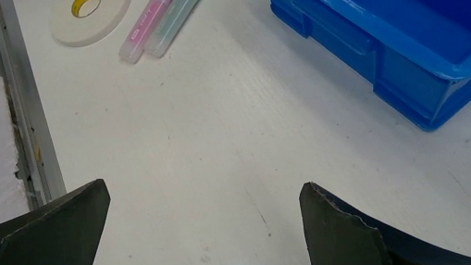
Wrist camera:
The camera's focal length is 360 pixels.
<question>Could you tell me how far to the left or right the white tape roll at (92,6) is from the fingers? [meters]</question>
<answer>Left 0.151 meters.</answer>
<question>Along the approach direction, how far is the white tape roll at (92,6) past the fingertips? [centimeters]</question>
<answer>Roughly 33.3 centimeters.</answer>
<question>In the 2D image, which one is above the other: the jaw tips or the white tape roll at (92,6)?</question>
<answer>The white tape roll at (92,6).</answer>
